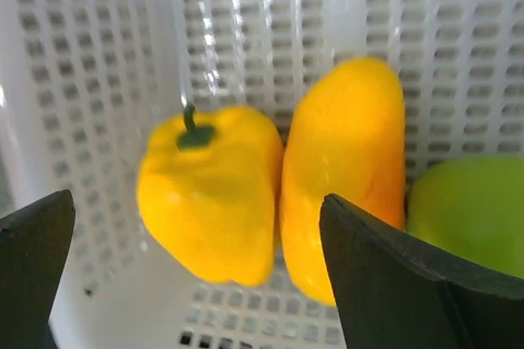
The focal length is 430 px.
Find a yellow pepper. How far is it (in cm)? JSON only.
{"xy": [208, 179], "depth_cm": 18.8}
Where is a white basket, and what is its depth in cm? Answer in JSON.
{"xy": [116, 4], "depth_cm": 20.4}
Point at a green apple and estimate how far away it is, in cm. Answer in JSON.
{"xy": [480, 209], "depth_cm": 16.2}
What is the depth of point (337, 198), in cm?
13.6
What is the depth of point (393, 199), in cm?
18.3
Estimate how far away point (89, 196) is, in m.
0.198
